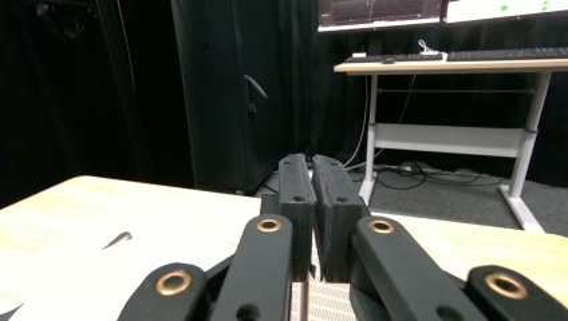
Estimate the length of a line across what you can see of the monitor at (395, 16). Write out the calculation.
Physical span: about 59.1 cm
Endpoints: (318, 16), (440, 16)
Span in the image = 440 - 318 = 122 px
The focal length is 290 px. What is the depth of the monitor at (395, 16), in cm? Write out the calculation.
Depth = focal length * physical span / span in the image = 290 * 59.1 / 122 = 140.5 cm
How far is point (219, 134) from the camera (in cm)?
155.6
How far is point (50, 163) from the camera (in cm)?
116.2
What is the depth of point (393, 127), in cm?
162.9
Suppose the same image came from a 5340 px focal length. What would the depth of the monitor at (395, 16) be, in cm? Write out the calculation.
Depth = focal length * physical span / span in the image = 5340 * 59.1 / 122 = 2586.8 cm
